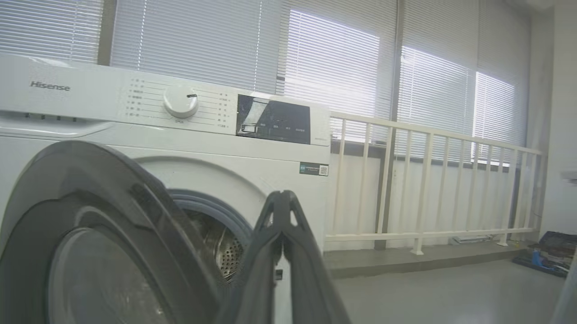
Input: Determine whether the dial located at (181, 99) is narrower than 3cm.
Output: no
Input: What is the Euclidean distance between the dial located at (181, 99) and the QR-code sticker located at (323, 169)? Answer in cm. Roughly is fine. Digits only.
Output: 29
Input: Find the distance between the dial located at (181, 99) and the camera. Answer in cm. Roughly is fine. Digits only.
Output: 37
